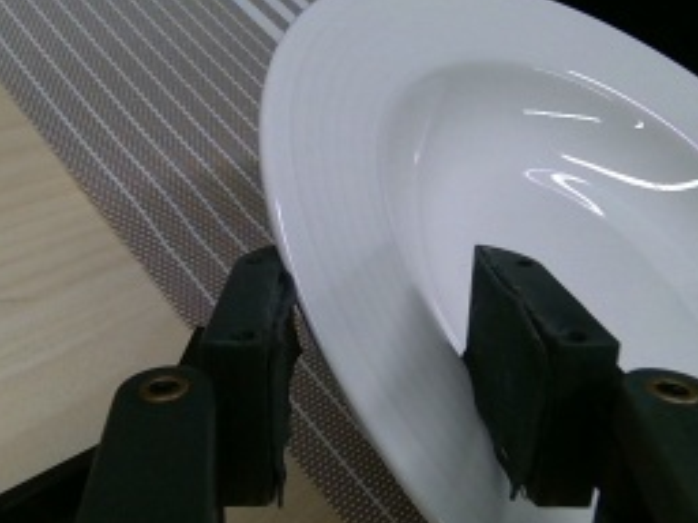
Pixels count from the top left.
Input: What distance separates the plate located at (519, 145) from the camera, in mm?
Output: about 195 millimeters
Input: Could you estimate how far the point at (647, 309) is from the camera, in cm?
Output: about 18.7 centimeters
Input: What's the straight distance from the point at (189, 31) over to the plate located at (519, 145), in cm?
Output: about 19.9 centimeters
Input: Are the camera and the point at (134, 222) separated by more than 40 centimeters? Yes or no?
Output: no
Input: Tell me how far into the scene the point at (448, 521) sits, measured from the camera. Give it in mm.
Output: about 83 millimeters
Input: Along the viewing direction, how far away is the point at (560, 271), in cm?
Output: about 18.2 centimeters
